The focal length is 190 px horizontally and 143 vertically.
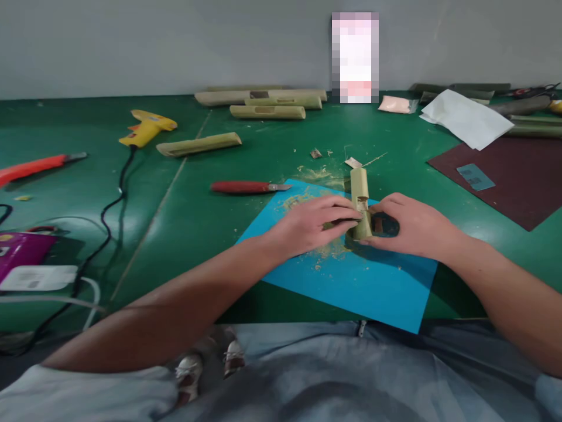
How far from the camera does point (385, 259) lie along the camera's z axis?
9.32 inches

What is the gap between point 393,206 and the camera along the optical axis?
20.9cm

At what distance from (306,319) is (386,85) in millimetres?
716

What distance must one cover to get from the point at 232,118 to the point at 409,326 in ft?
2.007

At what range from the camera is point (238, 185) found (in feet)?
1.205

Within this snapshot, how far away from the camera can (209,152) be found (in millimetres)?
462

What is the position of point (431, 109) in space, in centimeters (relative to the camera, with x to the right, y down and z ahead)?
(30.2, -29.3, 30.7)

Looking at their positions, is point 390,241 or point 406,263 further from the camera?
point 406,263

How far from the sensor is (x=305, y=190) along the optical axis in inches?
13.36

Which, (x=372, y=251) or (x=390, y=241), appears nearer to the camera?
(x=390, y=241)

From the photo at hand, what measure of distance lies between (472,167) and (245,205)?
41.9 centimetres

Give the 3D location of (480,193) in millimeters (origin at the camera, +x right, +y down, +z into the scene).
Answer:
(323, -40, 216)

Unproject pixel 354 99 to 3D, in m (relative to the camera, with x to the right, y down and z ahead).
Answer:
(0.178, -0.386, 0.450)

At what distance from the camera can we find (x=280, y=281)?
284 mm

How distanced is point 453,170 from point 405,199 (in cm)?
16.3

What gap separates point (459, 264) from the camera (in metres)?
0.149

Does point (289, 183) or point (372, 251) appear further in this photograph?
point (289, 183)

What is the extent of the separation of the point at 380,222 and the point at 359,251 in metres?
0.066

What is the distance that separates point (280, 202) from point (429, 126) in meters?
0.373

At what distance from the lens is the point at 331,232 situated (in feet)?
0.766

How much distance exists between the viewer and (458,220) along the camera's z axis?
214 mm
